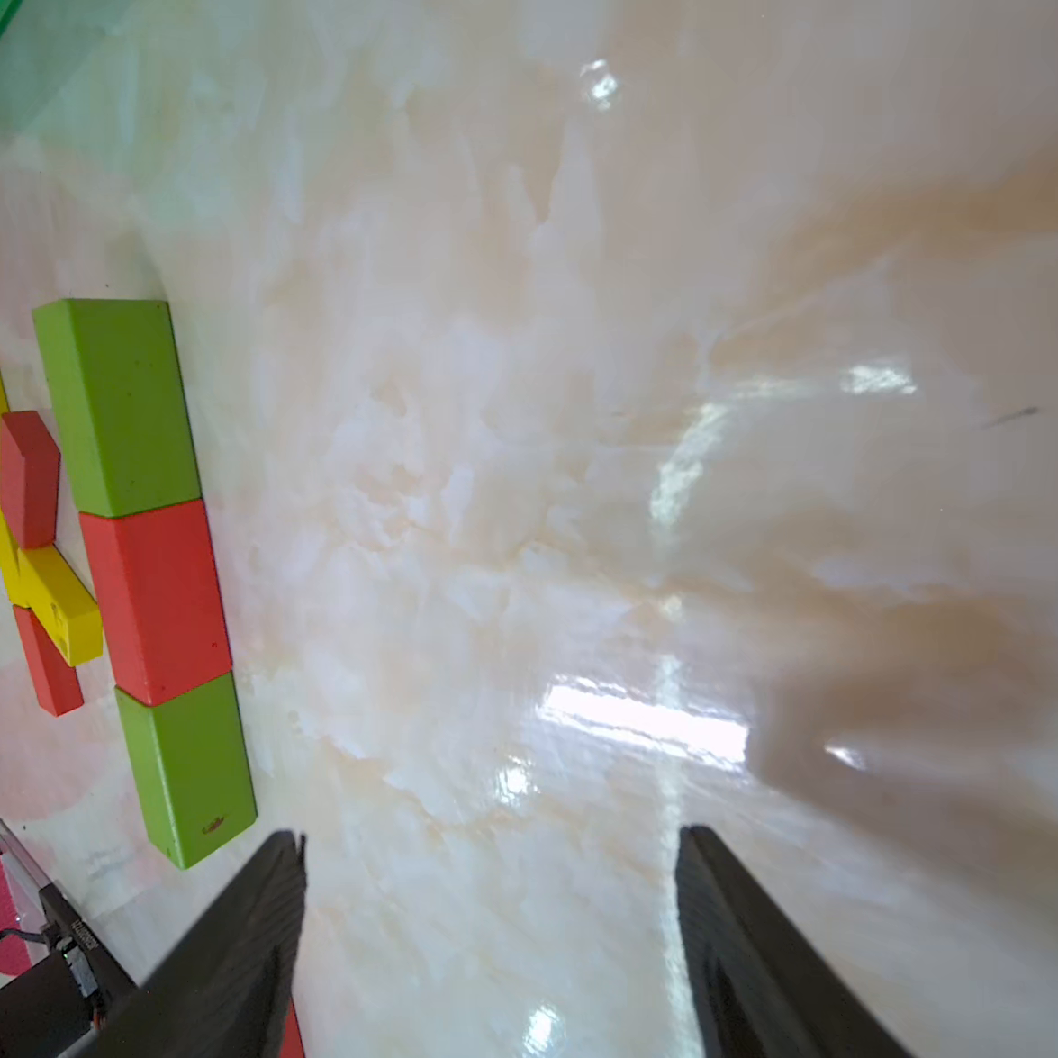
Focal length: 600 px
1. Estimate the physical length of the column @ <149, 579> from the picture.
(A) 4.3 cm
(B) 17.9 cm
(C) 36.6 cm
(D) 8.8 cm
B
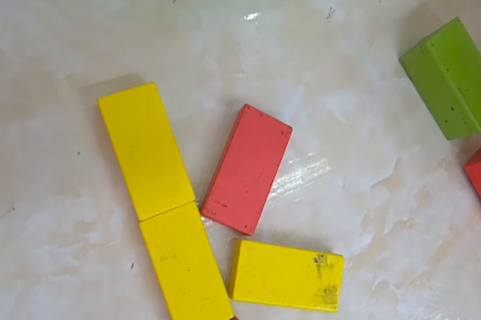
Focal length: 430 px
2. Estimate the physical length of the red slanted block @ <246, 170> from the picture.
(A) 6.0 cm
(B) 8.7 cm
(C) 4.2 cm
A
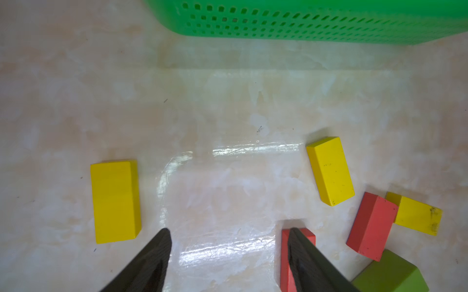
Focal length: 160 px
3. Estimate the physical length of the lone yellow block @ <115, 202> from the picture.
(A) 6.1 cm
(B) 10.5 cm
A
